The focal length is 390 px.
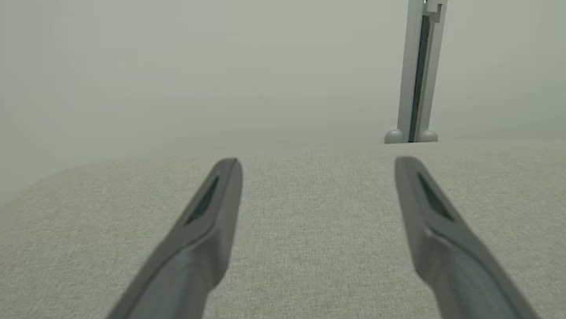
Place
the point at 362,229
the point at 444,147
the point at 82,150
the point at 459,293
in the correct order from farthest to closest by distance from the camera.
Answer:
the point at 82,150, the point at 444,147, the point at 362,229, the point at 459,293

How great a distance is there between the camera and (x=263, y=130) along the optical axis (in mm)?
843

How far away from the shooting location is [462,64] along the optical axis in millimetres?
751

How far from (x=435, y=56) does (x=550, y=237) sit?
1.723 feet

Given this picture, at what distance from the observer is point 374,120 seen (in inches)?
32.54

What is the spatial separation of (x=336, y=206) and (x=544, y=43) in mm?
655

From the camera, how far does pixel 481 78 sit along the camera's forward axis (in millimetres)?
763

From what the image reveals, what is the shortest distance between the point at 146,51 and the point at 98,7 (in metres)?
0.111

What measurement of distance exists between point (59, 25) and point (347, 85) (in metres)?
0.559

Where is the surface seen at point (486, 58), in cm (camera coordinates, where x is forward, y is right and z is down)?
(74.2, 41.9, -20.7)

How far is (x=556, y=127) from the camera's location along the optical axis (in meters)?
0.803

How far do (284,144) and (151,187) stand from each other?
0.438 meters

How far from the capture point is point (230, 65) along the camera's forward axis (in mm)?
778

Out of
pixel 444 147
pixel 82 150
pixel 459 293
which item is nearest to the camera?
pixel 459 293

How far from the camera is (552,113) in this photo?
0.789 metres

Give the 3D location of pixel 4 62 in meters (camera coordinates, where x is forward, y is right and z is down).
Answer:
(0.785, -0.536, -0.187)

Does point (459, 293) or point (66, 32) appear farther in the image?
point (66, 32)

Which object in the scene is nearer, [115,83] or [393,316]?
[393,316]

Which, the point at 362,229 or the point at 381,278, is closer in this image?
the point at 381,278

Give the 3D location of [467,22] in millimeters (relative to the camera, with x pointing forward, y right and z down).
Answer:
(710, 363, -270)

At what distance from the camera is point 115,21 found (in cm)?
74.2

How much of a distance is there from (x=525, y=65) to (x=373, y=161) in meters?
0.524

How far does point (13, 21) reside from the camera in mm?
746
